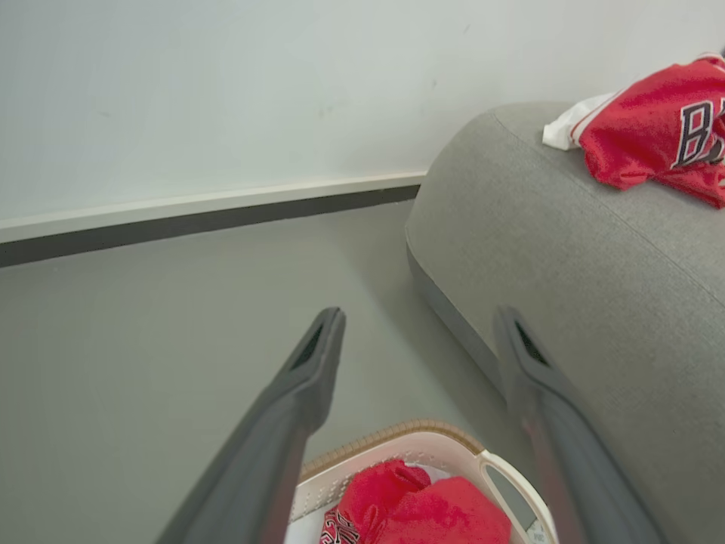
Operator: Can you tell how far point 385,265 is from the camera?
Robot: From the look of it, point 385,265 is 685 millimetres from the camera.
Operator: What's the depth of point 667,403 in this frame?
Robot: Looking through the camera, point 667,403 is about 291 millimetres away.
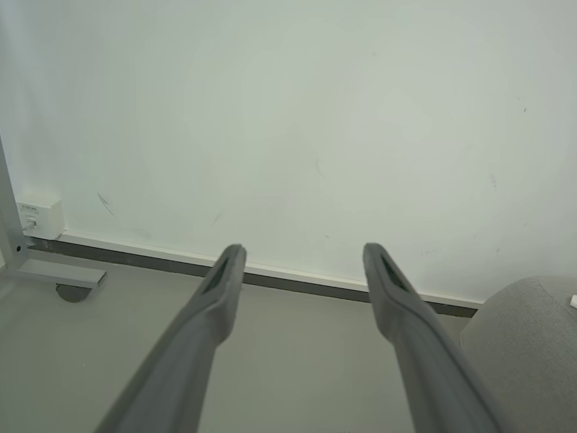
Operator: Can you tell how far point 291,167 is from the camera?
Robot: From the look of it, point 291,167 is 668 millimetres from the camera.
Operator: What's the depth of point 421,395 in this frame?
Robot: Looking through the camera, point 421,395 is about 61 millimetres away.
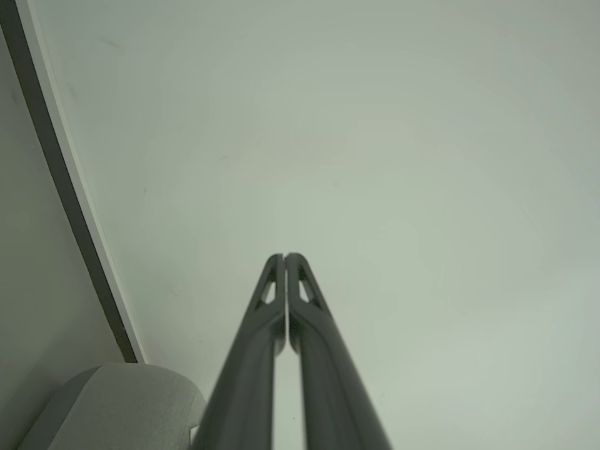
Operator: Can you tell how far point 393,284 is from the camera?
Robot: From the look of it, point 393,284 is 785 millimetres from the camera.
Operator: What's the depth of point 475,433 in this frame?
Robot: Looking through the camera, point 475,433 is about 1141 millimetres away.
